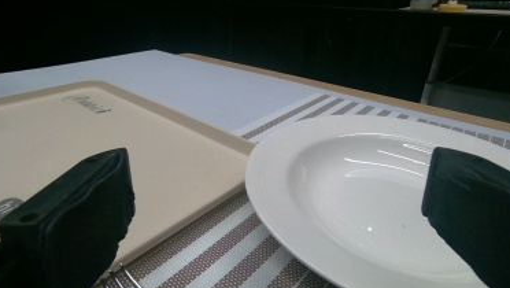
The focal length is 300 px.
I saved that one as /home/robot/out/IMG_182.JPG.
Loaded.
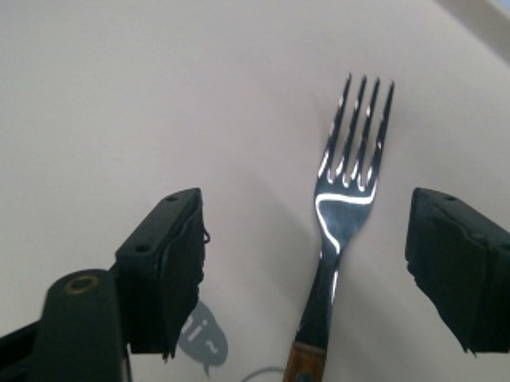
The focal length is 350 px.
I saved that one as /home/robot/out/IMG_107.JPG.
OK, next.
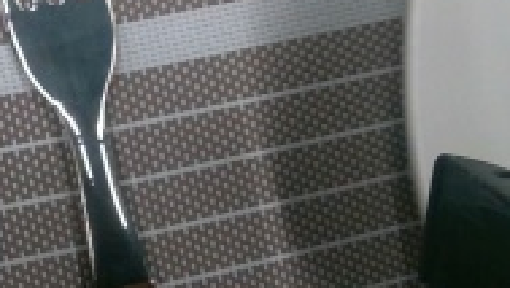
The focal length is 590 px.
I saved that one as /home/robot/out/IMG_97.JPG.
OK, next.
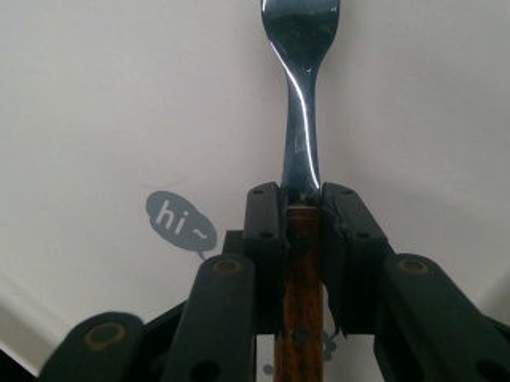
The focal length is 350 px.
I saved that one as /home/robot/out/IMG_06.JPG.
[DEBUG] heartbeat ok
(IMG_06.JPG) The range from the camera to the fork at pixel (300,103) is 9.0 centimetres.
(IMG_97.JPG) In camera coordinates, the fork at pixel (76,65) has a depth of 12.8 centimetres.
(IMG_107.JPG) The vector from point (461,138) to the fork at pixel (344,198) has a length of 5.6 centimetres.
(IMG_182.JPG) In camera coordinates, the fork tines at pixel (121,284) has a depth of 16.3 centimetres.
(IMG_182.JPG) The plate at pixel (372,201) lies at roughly 22.3 centimetres from the camera.
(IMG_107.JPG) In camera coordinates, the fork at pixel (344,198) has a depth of 14.6 centimetres.
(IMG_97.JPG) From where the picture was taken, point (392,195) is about 15.1 centimetres away.
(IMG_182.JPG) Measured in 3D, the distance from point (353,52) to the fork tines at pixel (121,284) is 177.5 centimetres.
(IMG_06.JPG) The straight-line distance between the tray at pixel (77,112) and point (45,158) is 2.5 centimetres.
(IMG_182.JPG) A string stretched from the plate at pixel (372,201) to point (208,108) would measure 24.7 centimetres.
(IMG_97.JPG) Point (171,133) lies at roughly 13.6 centimetres from the camera.
